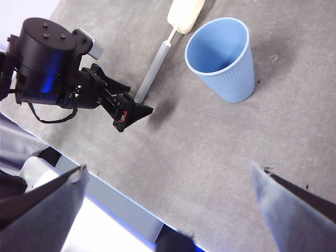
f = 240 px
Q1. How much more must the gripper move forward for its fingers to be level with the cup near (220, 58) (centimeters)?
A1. 26.1 cm from the fingertips.

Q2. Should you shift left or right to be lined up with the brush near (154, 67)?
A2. That's left.

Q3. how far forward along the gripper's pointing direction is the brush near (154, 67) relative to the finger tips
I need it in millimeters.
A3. Around 365 mm to go.

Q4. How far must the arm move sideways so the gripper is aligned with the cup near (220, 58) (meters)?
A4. Roughly 0.075 m right.

